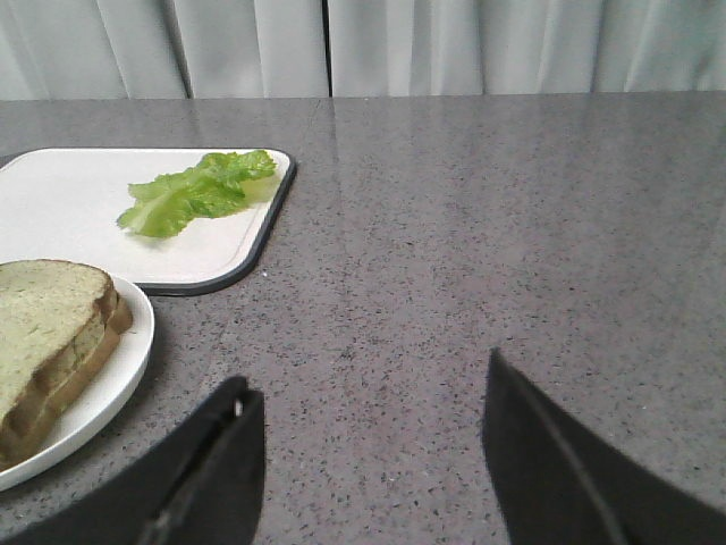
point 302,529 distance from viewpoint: 0.258 meters.
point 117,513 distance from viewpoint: 0.068 meters.
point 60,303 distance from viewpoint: 0.337 meters.
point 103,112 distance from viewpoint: 0.723 meters.
